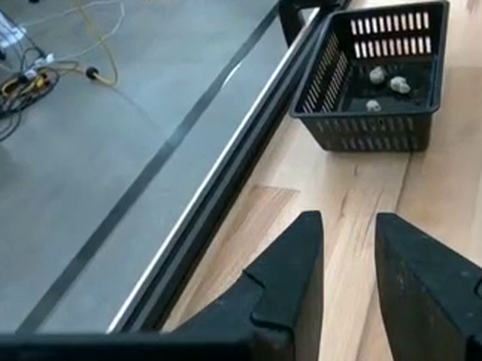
Quick check: is the end effector to the right of the black slotted bin at pixel column 388, row 38?
no
i'm wondering: would 30 in forward take the fingertips past the black slotted bin at pixel column 388, row 38?
yes
